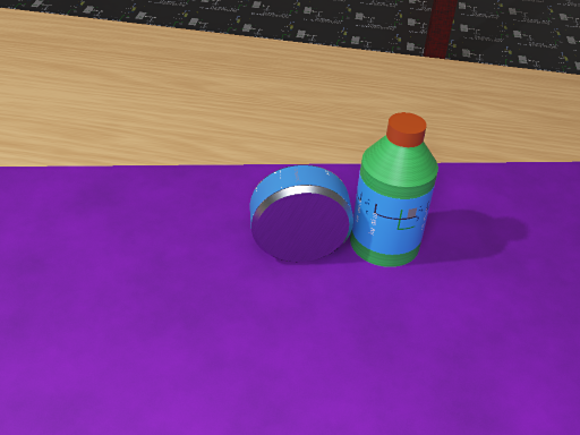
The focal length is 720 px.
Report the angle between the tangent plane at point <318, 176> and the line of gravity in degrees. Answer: 74°
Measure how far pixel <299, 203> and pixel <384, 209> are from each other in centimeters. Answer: 7 cm
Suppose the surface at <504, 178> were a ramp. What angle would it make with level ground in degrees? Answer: 0°
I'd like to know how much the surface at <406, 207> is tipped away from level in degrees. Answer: 90°
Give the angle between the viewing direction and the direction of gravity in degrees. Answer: 49°
